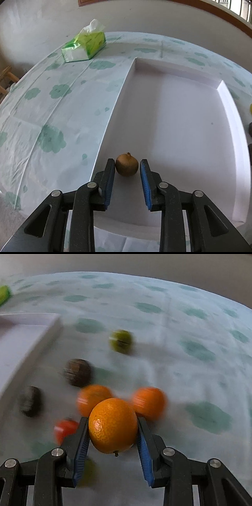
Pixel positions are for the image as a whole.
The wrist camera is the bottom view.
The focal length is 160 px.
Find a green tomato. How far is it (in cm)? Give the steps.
Position in the image: (121, 340)
Edges: (109, 338), (133, 344)
Span in the image = sqrt((133 - 109)**2 + (344 - 338)**2) = 25 px
Actual span ~ 3.6 cm
Depth = focal length * actual span / span in the image = 160 * 3.6 / 25 = 23.0 cm
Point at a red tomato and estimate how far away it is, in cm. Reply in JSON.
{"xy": [65, 430], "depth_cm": 15.2}
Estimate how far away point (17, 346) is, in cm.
26.9
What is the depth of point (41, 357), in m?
0.250
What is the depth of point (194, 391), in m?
0.201
